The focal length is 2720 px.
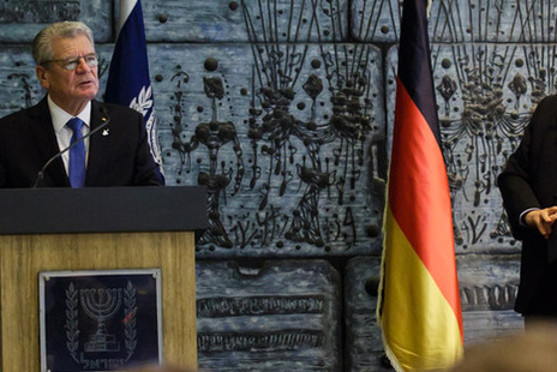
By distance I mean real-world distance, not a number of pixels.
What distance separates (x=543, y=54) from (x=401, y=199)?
1.59 metres

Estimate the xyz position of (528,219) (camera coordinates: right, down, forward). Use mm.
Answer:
(817, 108, 8882)

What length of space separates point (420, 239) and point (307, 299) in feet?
3.54

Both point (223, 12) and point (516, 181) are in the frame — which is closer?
point (516, 181)

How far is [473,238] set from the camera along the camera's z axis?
12639mm

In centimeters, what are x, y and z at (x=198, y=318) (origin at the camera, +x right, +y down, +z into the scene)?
(-37, 61, 1248)

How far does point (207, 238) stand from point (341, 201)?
0.65 meters

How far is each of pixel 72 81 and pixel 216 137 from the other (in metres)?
3.66

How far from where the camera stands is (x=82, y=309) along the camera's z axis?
7.07m

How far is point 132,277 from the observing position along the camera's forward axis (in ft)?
23.3

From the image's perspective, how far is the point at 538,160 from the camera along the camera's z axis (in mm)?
9480

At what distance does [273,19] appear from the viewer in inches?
496

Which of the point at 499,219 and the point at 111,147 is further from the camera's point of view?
the point at 499,219

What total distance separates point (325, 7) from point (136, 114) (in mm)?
3679

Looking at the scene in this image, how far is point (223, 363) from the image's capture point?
12.3m

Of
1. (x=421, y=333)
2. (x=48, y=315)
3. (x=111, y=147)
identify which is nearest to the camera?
(x=48, y=315)

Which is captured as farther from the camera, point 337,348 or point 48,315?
point 337,348

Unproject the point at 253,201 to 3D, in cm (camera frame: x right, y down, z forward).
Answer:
(-11, 7, 1248)

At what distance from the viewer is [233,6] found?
12.6 meters

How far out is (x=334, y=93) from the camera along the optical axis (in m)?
12.6

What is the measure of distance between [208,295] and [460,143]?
141 centimetres

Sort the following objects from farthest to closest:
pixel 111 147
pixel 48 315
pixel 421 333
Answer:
pixel 421 333
pixel 111 147
pixel 48 315

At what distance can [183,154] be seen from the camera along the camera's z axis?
12454mm
